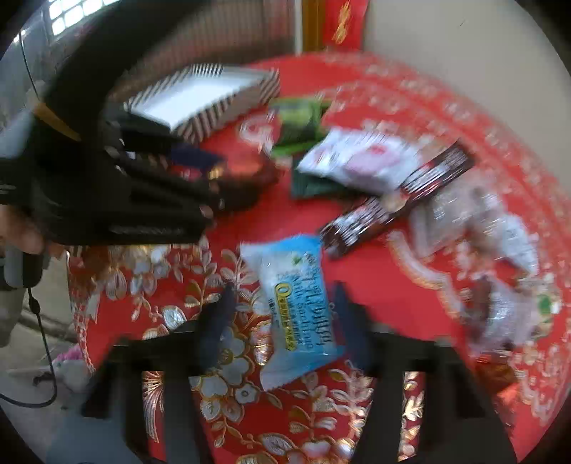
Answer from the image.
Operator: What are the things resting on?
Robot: They are resting on a red cloth with a floral pattern.
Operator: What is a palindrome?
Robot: A palindrome is a word or phrase that reads the same forwards and backwards.
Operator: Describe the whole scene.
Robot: A red floral cloth is spread with several small packets and wrappers, including a white and blue one near the middle and a long dark one behind it. A black device reaches in from the left, and two blurry dark gripper fingers show at the bottom. A striped container with a white top sits at the upper left.
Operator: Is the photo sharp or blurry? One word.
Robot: Blurry
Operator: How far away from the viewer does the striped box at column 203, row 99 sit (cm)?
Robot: 28
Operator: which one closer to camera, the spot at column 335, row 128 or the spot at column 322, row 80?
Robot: spot at column 335, row 128
